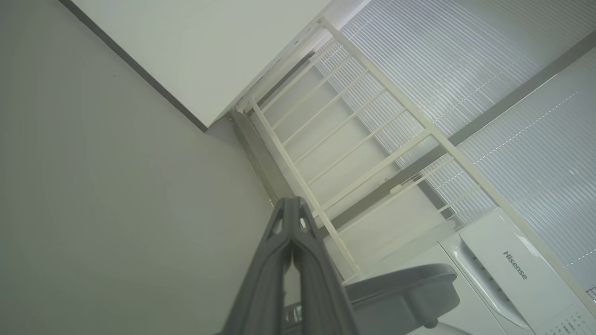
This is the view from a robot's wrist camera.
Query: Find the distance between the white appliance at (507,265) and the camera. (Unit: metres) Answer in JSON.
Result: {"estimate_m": 0.403}
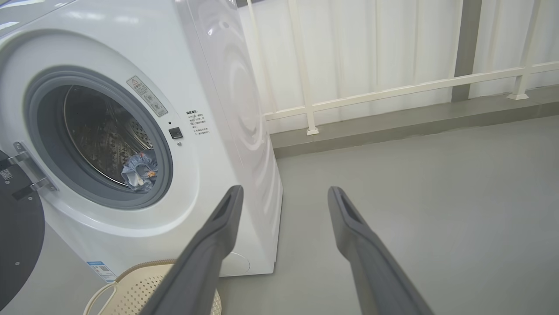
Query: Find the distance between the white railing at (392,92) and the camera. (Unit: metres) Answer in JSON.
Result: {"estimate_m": 1.226}
